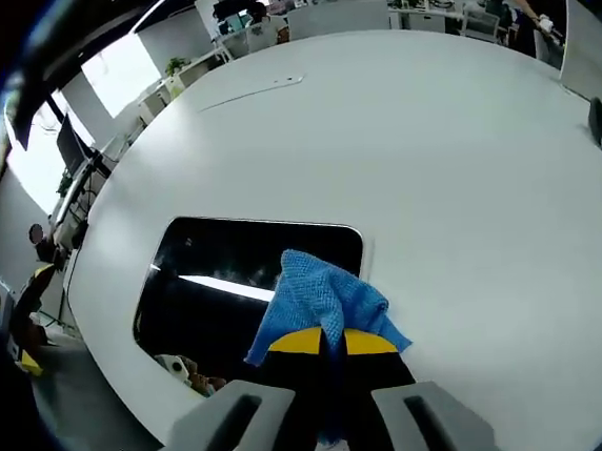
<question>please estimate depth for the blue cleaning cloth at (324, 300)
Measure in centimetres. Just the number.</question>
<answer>10.7</answer>
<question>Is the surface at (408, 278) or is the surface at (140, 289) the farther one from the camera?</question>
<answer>surface at (140, 289)</answer>
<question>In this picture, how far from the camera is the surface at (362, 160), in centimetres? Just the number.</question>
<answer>20.3</answer>
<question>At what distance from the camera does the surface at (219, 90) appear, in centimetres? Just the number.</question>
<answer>53.8</answer>
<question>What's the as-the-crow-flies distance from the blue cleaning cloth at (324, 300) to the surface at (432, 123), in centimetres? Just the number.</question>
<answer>23.3</answer>
